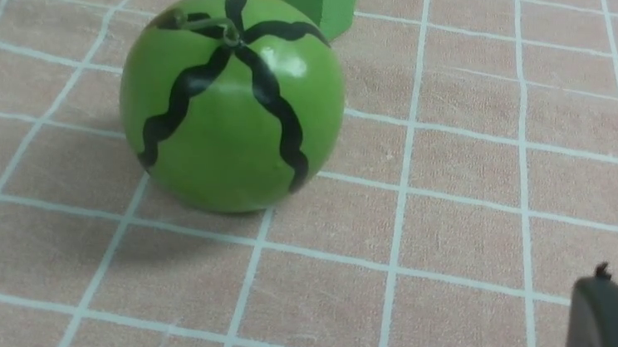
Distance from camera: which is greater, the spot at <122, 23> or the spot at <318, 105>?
the spot at <122, 23>
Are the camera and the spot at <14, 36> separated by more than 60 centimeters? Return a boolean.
false
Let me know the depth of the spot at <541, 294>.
26.3 centimeters
